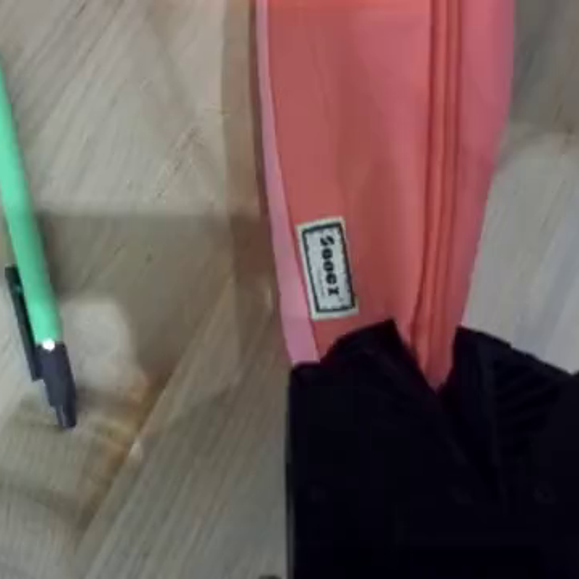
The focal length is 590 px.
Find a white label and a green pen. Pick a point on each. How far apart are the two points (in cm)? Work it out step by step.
White label: pixel (322, 234), depth ≈ 20.0 cm
Green pen: pixel (29, 282), depth ≈ 21.6 cm
Offset across the image ≈ 10.8 cm
Depth offset = 21.6 - 20.0 = 1.6 cm
Distance = sqrt(offset across the image^2 + depth offset^2) = sqrt(10.8^2 + 1.6^2) = 10.9 cm
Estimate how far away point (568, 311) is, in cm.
30.0
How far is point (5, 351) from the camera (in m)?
0.221
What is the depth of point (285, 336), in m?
0.251
